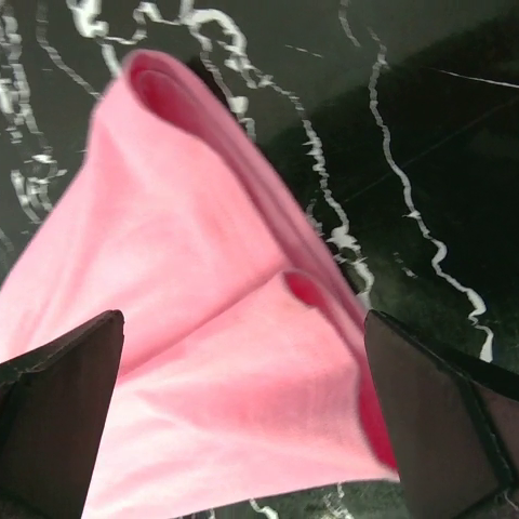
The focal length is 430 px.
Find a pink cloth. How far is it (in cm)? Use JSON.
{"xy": [244, 399], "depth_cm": 20.1}
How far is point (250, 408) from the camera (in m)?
0.200
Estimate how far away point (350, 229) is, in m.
0.166
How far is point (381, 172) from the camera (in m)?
0.154
